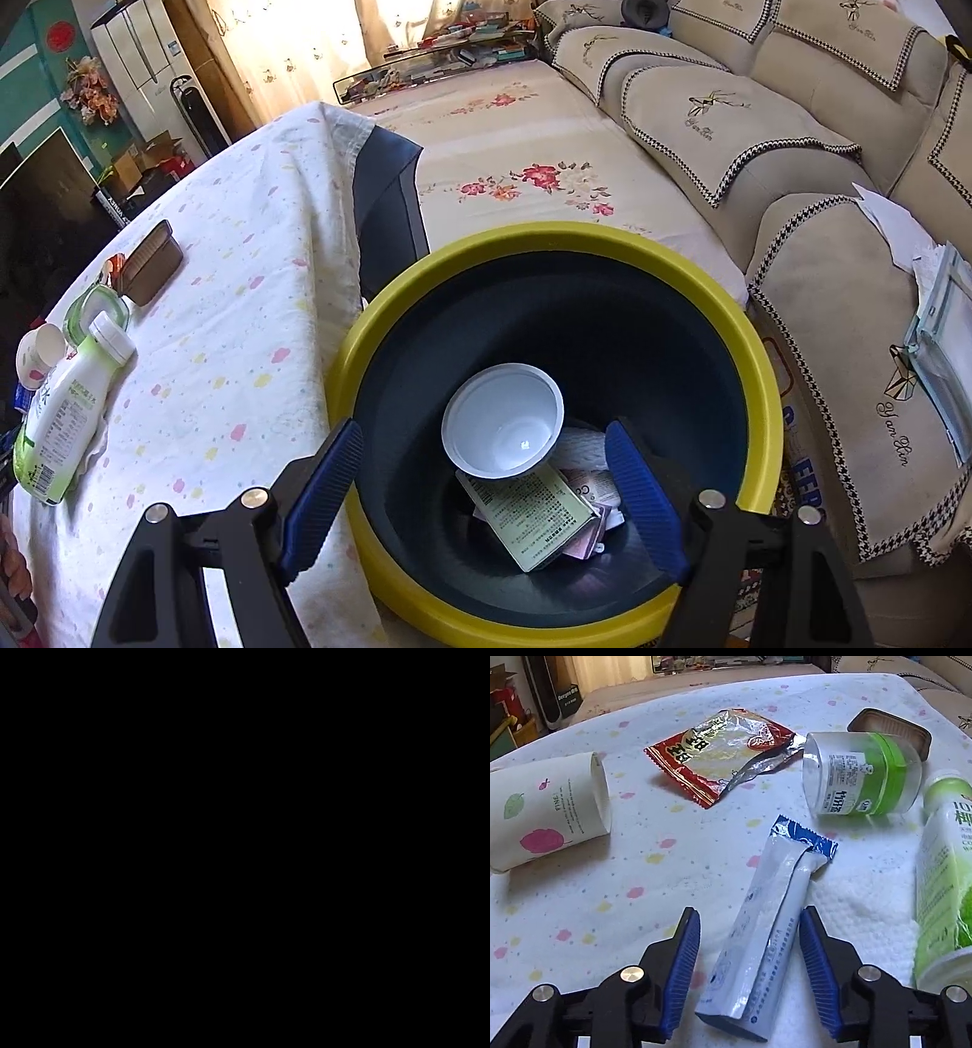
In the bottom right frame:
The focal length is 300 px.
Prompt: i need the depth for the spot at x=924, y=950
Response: ~9.9 cm.

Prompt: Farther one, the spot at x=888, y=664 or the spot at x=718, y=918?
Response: The spot at x=888, y=664.

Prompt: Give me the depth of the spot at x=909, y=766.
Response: ~15.5 cm.

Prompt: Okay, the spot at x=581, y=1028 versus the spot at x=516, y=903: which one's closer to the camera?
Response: The spot at x=581, y=1028.

